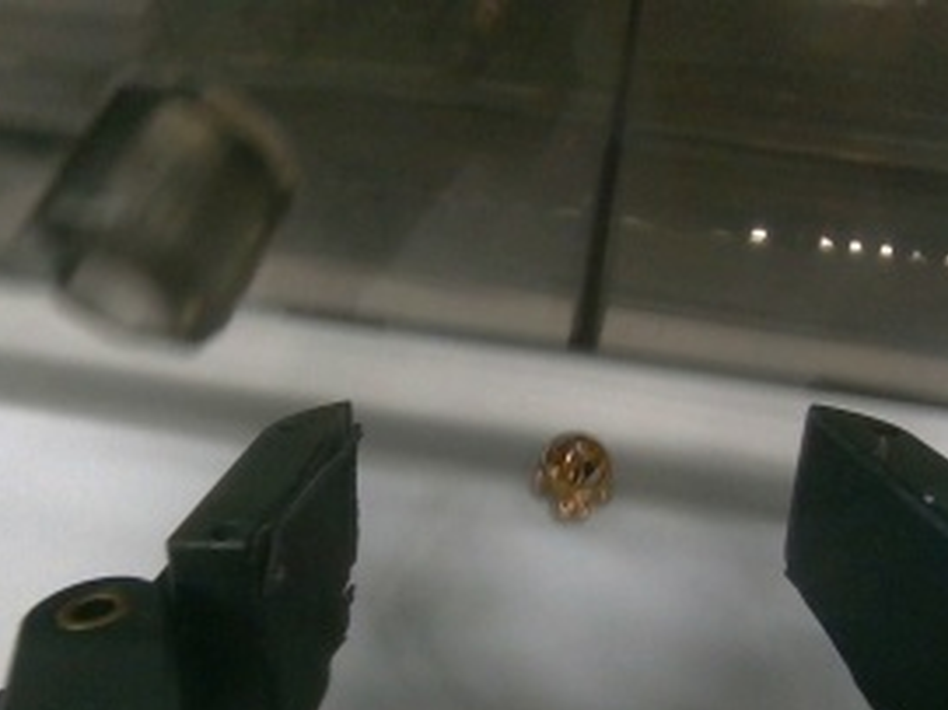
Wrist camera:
A gripper closing on the small golden metal trinket at 571,477 needs an opening of about 1.2 centimeters.
The range from the camera to the small golden metal trinket at 571,477 is 12.1 centimeters.
